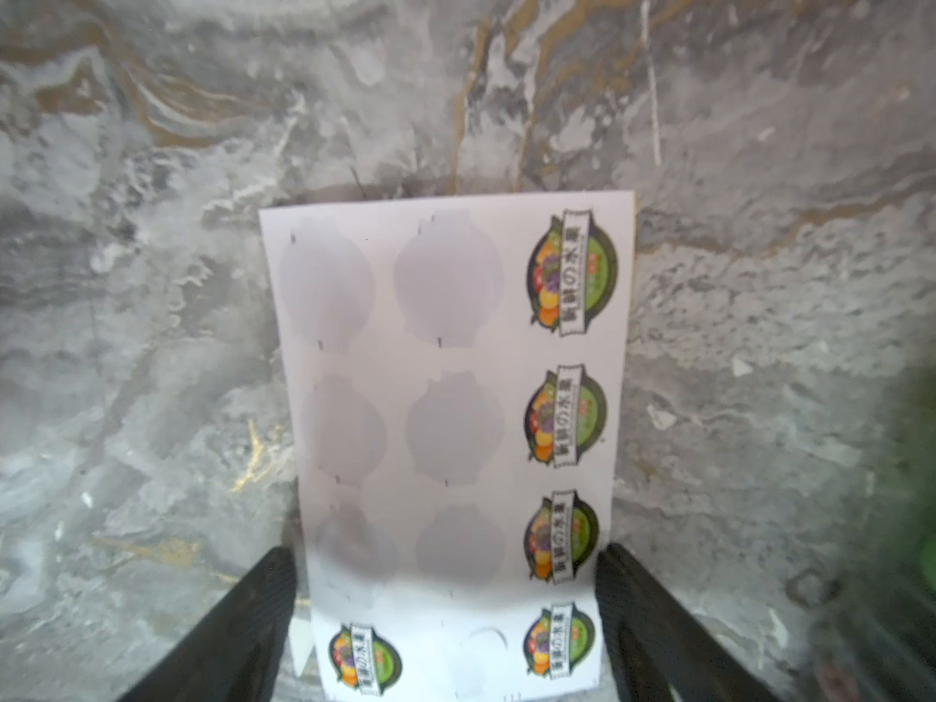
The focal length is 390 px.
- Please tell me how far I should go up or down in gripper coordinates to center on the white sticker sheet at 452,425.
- Up by 3.4 centimetres
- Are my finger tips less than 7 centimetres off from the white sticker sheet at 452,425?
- Yes
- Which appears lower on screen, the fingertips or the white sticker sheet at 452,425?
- The fingertips
